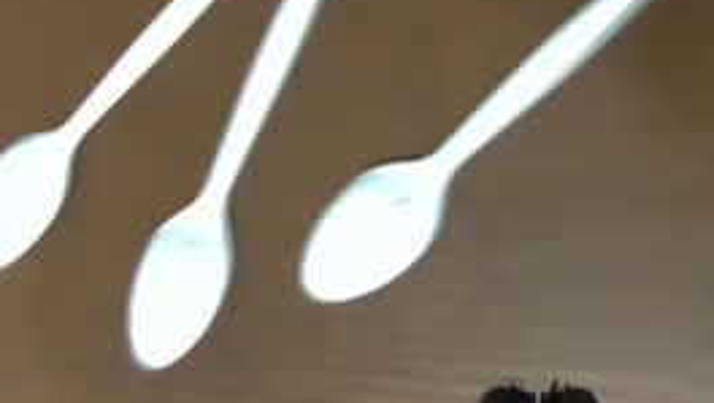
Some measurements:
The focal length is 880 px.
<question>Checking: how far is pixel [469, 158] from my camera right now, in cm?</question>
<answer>32.1cm</answer>
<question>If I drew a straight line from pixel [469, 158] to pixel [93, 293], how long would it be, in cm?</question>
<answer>16.0cm</answer>
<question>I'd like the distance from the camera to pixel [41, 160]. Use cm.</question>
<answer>38.3cm</answer>
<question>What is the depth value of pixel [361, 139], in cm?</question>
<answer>33.6cm</answer>
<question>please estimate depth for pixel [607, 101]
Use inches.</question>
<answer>12.0in</answer>
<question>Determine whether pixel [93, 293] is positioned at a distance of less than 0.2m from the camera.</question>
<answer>nope</answer>
